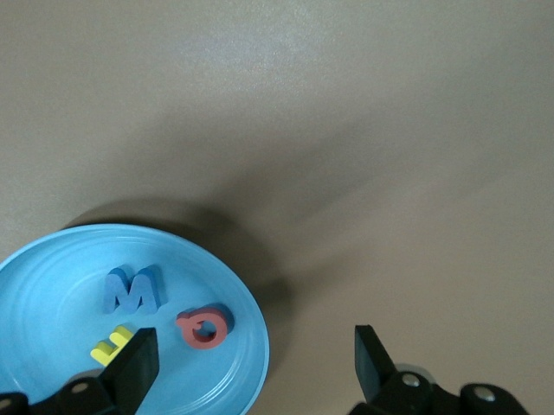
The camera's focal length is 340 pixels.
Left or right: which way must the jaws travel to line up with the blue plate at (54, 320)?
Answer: left
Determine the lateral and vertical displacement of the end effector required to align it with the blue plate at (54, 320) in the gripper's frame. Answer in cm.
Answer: left: 15.1 and down: 3.0
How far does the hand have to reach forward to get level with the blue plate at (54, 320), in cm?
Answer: 7.6
